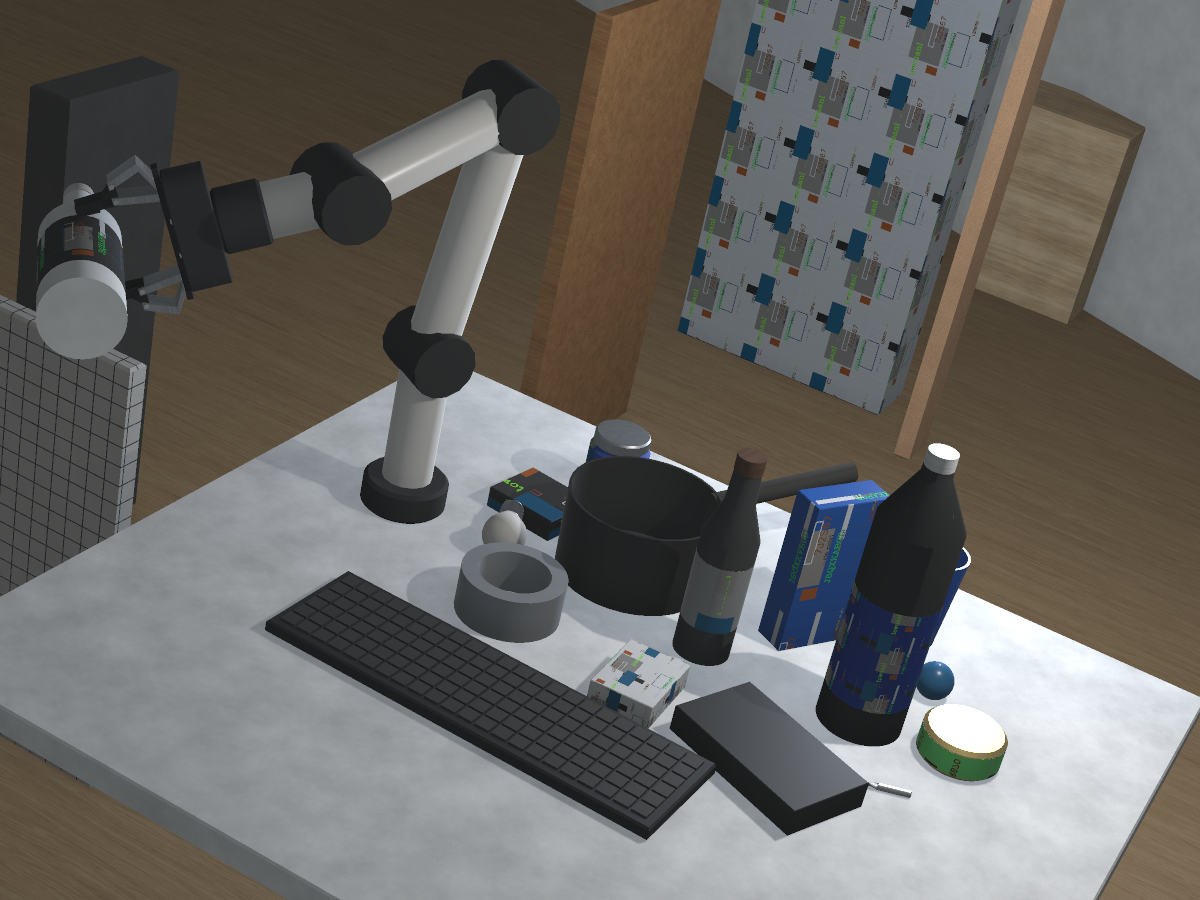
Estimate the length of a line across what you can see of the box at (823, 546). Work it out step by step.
True size: about 18.7 cm
Opposite edges: (785, 649), (847, 483)
Size in the image = sqrt((847 - 785)^2 + (649 - 483)^2) = 177 px
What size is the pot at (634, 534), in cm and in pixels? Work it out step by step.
True size: about 14.5 cm
Opposite edges: (564, 506), (693, 557)
Size in the image = sqrt((693 - 564)^2 + (557 - 506)^2) = 139 px
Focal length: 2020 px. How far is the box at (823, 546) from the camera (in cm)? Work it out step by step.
Depth = focal length * true size / size in the image = 2020 * 18.7 / 177 = 213.4 cm
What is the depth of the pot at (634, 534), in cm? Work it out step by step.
Depth = focal length * true size / size in the image = 2020 * 14.5 / 139 = 210.7 cm
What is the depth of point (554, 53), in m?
6.311
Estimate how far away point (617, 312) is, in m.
4.016
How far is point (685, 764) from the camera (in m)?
1.872
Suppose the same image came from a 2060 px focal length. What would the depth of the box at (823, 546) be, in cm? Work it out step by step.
Depth = focal length * true size / size in the image = 2060 * 18.7 / 177 = 217.6 cm
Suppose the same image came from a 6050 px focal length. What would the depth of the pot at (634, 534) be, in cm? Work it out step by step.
Depth = focal length * true size / size in the image = 6050 * 14.5 / 139 = 631.1 cm
